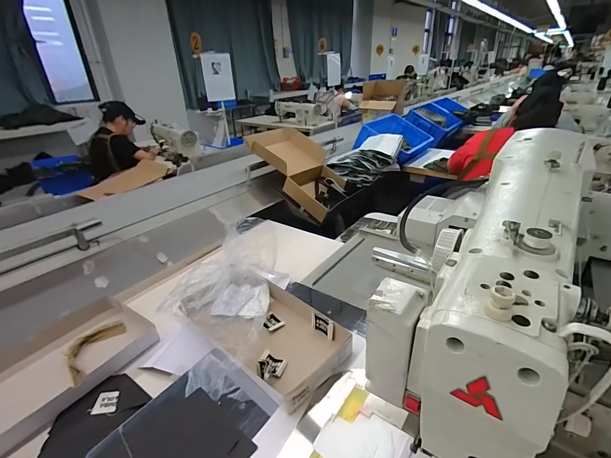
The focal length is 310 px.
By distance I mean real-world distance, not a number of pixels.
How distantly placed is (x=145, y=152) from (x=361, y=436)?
2646 mm

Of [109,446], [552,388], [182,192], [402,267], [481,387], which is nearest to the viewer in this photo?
[552,388]

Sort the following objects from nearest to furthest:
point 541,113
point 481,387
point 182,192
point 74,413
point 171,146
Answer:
point 481,387 → point 74,413 → point 541,113 → point 182,192 → point 171,146

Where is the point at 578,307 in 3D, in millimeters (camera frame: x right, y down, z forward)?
(243, 70, 281)

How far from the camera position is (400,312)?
0.281 meters

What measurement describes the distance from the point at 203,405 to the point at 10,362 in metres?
0.396

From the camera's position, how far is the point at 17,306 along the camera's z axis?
2.771 feet

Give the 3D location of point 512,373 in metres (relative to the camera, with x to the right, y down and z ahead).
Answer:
(0.153, 0.107, 0.234)

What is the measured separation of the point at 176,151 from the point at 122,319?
2.019 meters

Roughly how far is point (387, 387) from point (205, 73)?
7.975ft

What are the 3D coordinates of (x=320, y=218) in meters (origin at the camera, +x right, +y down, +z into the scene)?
(0.070, -0.053, 1.477)

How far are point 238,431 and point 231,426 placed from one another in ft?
0.042

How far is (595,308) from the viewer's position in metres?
0.276

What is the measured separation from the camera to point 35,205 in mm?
1173

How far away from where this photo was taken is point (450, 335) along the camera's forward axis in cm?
25.7

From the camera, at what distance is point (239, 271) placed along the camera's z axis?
0.699 meters

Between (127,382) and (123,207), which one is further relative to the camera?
(123,207)

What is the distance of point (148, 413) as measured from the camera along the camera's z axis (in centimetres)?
46.3

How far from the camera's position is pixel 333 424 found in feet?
1.430

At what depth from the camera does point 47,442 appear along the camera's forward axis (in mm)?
453

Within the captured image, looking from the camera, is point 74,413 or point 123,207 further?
point 123,207

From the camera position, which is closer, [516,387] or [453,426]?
[516,387]

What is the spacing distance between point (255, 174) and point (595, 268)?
1281 mm
